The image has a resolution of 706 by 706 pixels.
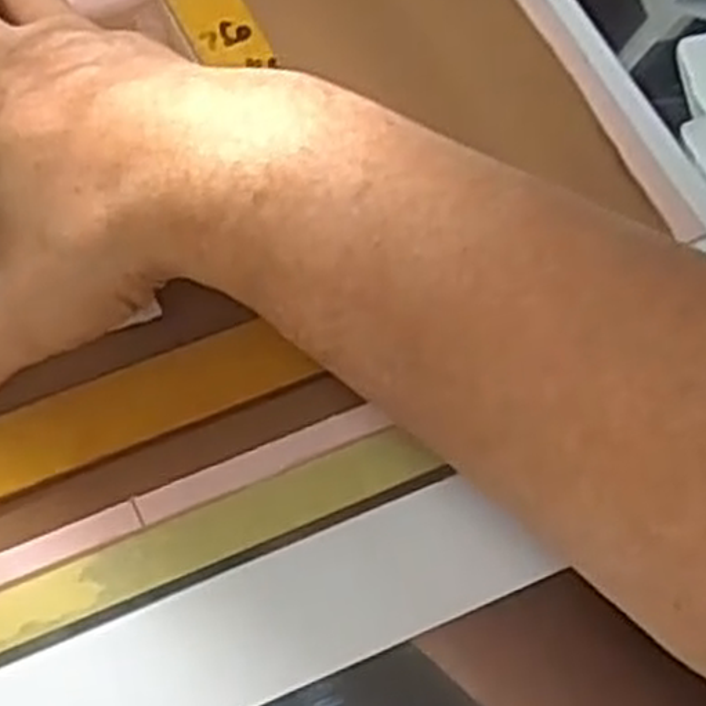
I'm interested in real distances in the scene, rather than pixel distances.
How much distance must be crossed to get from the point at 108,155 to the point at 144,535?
10.5cm

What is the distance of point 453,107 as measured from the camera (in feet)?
1.324

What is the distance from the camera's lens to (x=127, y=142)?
277 mm

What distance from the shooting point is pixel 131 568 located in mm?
304

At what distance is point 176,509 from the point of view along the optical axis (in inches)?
12.38

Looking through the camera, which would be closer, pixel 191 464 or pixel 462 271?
pixel 462 271

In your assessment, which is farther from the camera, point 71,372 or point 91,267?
point 71,372

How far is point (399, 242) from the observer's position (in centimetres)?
25.6

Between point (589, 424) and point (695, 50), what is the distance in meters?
0.236

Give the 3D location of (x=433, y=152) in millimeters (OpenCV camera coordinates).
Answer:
(18, -46, 270)

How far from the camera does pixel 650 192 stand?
398 mm

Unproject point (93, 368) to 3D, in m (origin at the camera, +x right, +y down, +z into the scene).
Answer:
(-0.080, 0.005, 0.333)

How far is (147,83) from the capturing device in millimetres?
290

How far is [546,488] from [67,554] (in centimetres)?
14.0

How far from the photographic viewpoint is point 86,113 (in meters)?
0.290

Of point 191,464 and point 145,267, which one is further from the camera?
point 191,464

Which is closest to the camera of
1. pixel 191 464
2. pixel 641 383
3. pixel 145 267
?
pixel 641 383

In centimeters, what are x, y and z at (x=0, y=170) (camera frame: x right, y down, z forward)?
(-9.4, -4.7, 29.7)

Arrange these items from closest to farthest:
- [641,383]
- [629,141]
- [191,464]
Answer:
1. [641,383]
2. [191,464]
3. [629,141]

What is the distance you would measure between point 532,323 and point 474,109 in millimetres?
174

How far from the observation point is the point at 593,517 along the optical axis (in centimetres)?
24.8

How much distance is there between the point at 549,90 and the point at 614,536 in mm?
211

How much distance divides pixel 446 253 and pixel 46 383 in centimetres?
14.0
